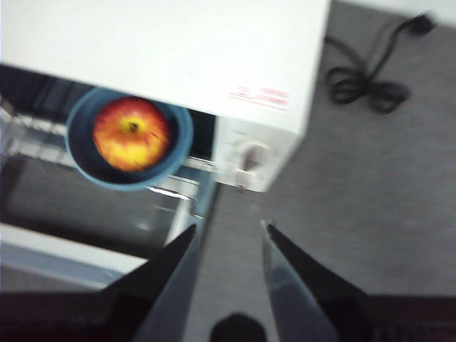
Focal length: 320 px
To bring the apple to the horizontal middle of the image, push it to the right.
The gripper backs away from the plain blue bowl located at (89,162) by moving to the right.
